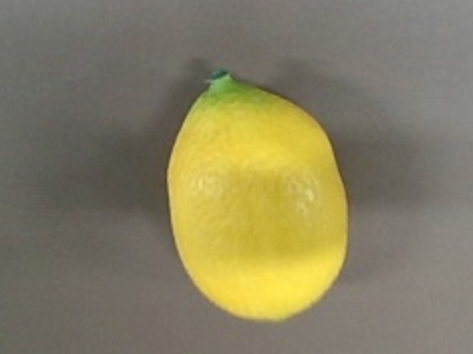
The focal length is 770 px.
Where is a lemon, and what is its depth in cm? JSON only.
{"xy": [257, 191], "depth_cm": 23.7}
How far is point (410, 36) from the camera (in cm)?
27.3
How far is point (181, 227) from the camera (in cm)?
24.5
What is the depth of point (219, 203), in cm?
23.6
